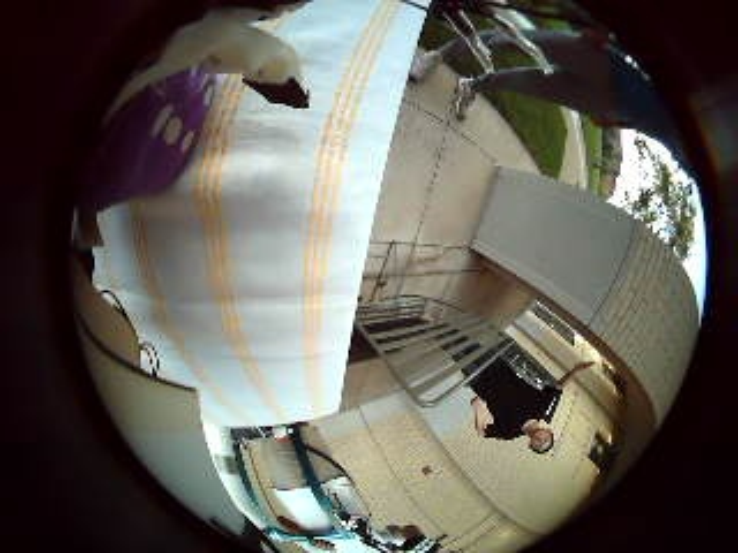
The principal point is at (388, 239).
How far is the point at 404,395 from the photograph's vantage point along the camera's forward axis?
2.514m

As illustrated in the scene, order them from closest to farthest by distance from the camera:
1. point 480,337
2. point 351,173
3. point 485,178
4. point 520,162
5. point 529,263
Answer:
point 351,173, point 480,337, point 529,263, point 485,178, point 520,162

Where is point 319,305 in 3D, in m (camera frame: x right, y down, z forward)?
(-0.050, 0.040, 0.126)

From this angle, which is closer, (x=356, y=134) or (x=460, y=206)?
(x=356, y=134)

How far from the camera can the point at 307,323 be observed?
0.128 m

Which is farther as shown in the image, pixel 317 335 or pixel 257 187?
pixel 317 335

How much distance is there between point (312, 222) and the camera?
0.323 ft

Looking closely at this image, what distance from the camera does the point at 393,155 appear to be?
2.745 feet

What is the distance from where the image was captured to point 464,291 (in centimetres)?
184.1

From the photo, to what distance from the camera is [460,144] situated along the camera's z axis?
984 millimetres

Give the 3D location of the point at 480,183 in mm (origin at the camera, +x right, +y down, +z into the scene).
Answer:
(775, -566, 1234)

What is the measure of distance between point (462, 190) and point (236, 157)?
4.425ft

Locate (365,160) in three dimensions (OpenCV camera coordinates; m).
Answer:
(-0.012, -0.056, 0.096)

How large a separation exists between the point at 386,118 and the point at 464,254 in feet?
5.290

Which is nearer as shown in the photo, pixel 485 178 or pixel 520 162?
pixel 485 178

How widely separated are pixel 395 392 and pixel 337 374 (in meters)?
3.302

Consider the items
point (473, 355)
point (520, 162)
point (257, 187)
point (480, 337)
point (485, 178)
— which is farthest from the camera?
point (520, 162)

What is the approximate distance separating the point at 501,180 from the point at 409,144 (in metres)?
0.926

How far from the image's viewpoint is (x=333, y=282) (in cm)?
12.3

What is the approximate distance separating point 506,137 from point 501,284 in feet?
6.983

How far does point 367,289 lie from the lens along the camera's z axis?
1170 mm

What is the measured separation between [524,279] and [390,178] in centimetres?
121.1

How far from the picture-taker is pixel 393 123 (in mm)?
93
